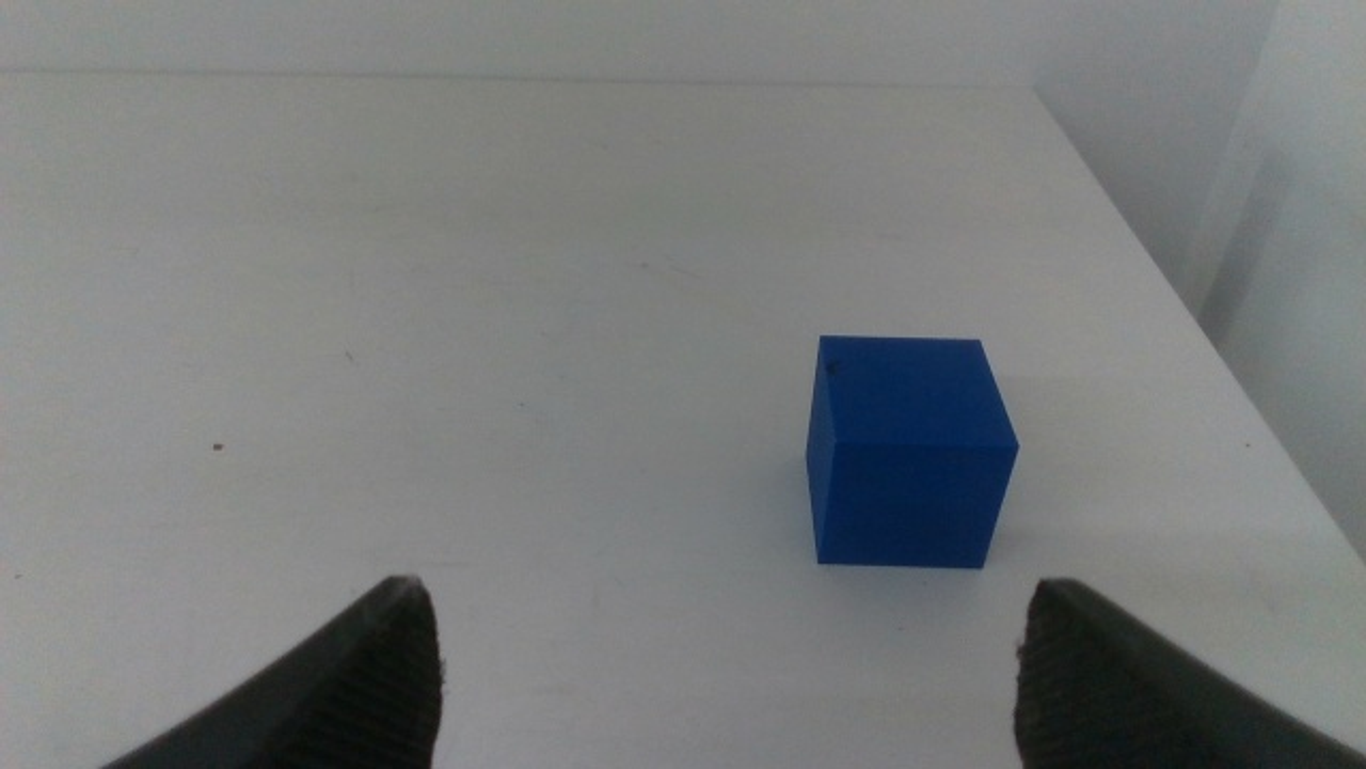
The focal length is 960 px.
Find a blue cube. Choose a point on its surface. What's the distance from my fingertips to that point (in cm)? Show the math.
Where the fingertips would meet: pixel (737, 639), depth ≈ 11.9 cm
Blue cube: pixel (908, 453), depth ≈ 27.2 cm
Ahead = object depth - fingertip depth = 27.2 - 11.9 = 15.3 cm
Right of the fingertips ≈ 5.6 cm
Down from the fingertips ≈ -1.1 cm
Distance = √(ahead² + right² + down²) = √(15.3² + 5.6² + (-1.1)²) = 16.3 cm
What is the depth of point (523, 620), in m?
0.285
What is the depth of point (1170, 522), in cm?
32.2
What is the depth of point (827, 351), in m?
0.299
